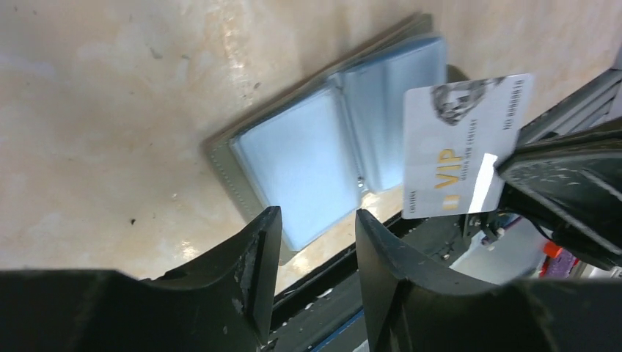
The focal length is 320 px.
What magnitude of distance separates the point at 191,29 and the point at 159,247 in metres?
0.106

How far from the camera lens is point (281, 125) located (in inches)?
6.32

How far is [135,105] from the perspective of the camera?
129 mm

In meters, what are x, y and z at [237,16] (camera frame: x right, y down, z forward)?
(-0.034, -0.069, 0.137)

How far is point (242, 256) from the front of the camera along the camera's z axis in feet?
0.284

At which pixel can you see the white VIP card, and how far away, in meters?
(458, 143), 0.153 meters

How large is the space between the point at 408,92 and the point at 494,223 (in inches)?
13.60

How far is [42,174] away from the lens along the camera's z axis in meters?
0.120

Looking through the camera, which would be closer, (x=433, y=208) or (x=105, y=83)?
(x=105, y=83)

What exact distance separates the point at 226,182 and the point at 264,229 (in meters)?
0.067

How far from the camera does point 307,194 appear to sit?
0.192 metres

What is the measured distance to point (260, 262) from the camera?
0.096 meters

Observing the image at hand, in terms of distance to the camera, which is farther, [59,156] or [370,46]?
[370,46]

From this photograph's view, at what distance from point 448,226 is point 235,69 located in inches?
11.67

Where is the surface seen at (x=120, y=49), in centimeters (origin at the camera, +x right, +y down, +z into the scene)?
(-7.4, -4.8, 11.8)

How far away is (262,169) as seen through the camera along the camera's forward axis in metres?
0.167

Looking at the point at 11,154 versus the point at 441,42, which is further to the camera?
the point at 441,42

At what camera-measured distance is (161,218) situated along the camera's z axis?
0.512 ft
